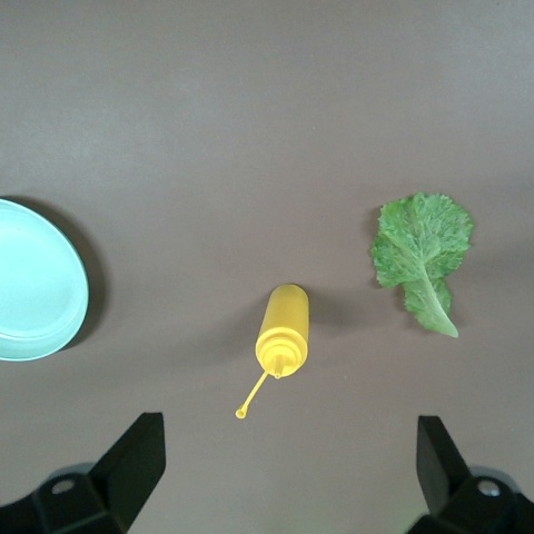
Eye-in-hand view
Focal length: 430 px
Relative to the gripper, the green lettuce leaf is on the right.
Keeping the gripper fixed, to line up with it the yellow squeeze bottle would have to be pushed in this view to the right.
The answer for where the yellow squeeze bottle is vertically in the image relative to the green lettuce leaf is down.
